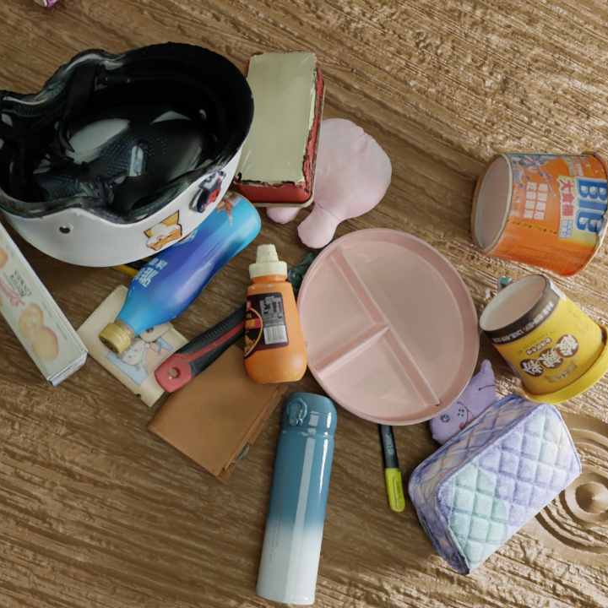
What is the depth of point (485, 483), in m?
0.848
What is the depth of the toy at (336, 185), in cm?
90.1
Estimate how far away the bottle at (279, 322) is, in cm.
82.9
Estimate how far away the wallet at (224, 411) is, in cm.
85.0
